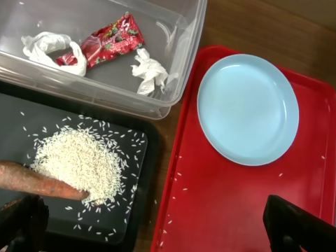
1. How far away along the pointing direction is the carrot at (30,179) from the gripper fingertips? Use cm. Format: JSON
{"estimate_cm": 15.6}
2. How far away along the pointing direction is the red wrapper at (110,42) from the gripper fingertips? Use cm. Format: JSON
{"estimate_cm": 29.2}
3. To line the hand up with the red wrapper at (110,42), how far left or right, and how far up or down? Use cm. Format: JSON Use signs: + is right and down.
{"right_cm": -6.9, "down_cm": -3.6}
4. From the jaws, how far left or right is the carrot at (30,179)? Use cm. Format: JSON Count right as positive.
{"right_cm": -15.8}
